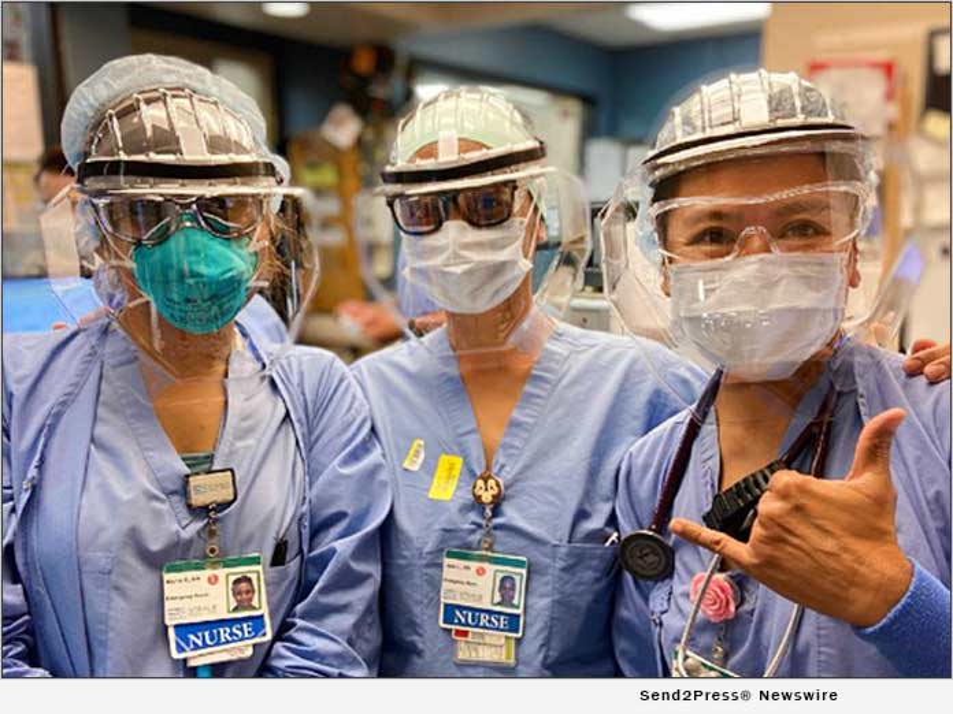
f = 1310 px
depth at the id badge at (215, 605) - 1059 millimetres.
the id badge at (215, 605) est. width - 84 millimetres.
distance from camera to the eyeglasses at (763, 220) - 1006 millimetres.
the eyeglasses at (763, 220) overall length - 157 millimetres.
